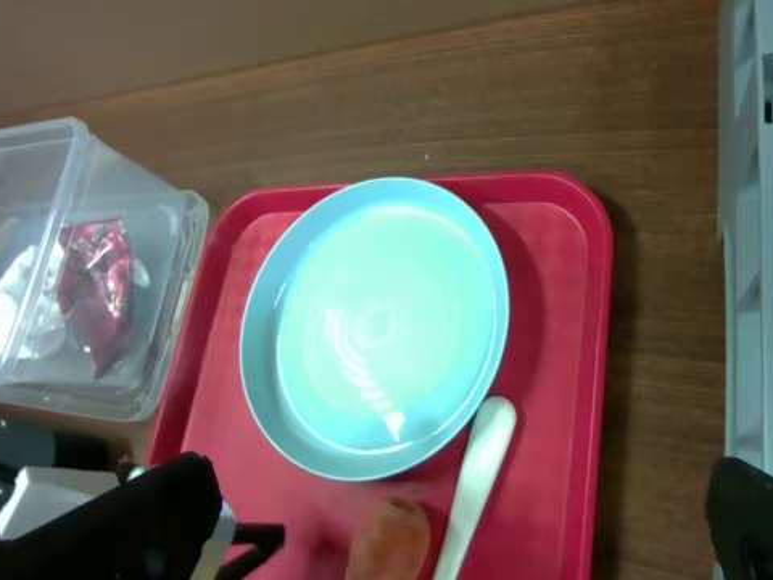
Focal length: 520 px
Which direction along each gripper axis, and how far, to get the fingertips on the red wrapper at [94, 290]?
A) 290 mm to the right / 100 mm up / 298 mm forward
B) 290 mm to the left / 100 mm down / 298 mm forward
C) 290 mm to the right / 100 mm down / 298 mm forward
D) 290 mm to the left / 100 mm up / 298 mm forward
B
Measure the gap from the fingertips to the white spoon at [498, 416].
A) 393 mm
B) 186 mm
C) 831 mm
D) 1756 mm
B
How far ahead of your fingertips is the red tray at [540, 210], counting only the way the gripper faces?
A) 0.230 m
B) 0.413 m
A
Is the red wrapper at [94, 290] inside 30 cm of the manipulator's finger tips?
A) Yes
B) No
B
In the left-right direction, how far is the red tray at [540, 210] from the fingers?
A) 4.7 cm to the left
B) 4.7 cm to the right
B
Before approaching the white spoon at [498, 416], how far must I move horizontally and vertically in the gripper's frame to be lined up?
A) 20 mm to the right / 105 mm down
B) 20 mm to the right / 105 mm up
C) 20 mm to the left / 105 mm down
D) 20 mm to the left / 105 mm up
A
